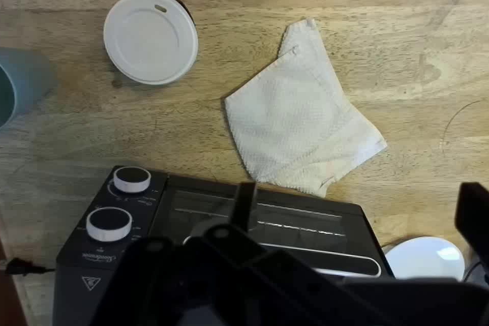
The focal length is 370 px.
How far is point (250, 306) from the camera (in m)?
0.10
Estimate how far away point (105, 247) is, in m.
0.38
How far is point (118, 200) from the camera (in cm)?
44.1
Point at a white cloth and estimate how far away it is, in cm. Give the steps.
Location: (306, 138)
Edges: (264, 68), (332, 182)
Size in pixels = √((332 − 264)² + (182 − 68)²) = 133 px
Actual size ≈ 20.1 cm
Distance = focal length × actual size ÷ size in pixels = 370 × 20.1 ÷ 133 = 55.9 cm
